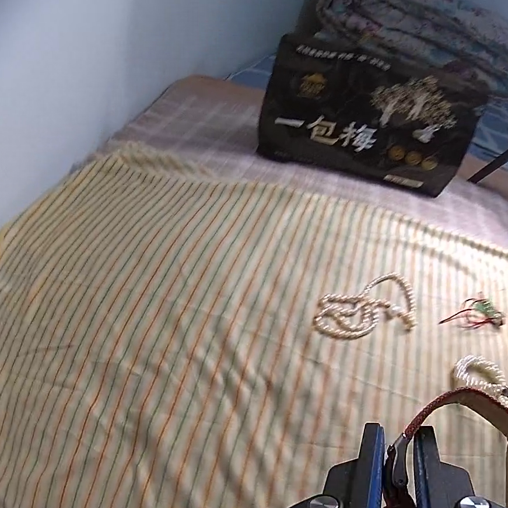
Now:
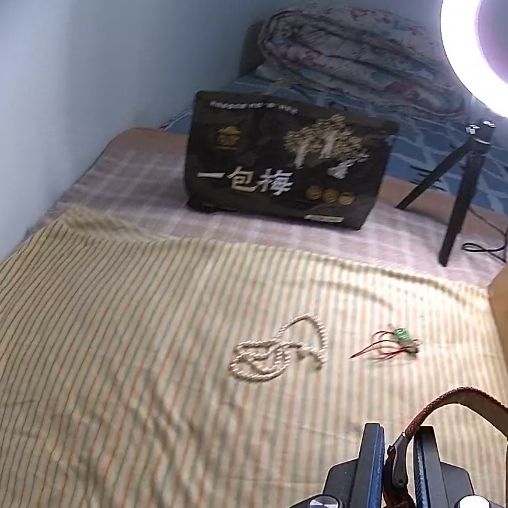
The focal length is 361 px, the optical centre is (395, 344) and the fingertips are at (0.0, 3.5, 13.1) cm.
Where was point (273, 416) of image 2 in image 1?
[362, 378]
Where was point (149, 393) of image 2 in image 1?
[219, 344]
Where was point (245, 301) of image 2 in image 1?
[328, 253]
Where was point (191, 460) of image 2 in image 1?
[267, 422]
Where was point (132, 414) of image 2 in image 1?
[197, 366]
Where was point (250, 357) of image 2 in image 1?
[336, 312]
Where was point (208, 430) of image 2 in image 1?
[289, 388]
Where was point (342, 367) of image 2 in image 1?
[431, 332]
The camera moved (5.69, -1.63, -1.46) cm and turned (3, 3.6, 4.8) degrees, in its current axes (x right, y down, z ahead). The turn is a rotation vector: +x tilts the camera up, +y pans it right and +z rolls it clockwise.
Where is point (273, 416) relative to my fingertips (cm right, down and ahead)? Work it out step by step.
In image 1: (362, 378)
Lens distortion: too large to triangulate
Estimated depth ≈ 25.9 cm
Right of the camera ≈ -9.2 cm
Down from the camera ≈ 5.5 cm
From the fingertips = (right, down, depth) - fingertips = (-9.2, 5.5, 25.9) - (0.0, 3.5, 13.1) = (-9.2, 2.0, 12.8) cm
Between the fingers? no
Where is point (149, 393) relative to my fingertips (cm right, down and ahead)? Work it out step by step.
In image 1: (219, 344)
Lens distortion: too large to triangulate
Estimated depth ≈ 22.3 cm
Right of the camera ≈ -18.5 cm
Down from the camera ≈ 3.8 cm
From the fingertips = (right, down, depth) - fingertips = (-18.5, 3.8, 22.3) - (0.0, 3.5, 13.1) = (-18.5, 0.3, 9.2) cm
Between the fingers? no
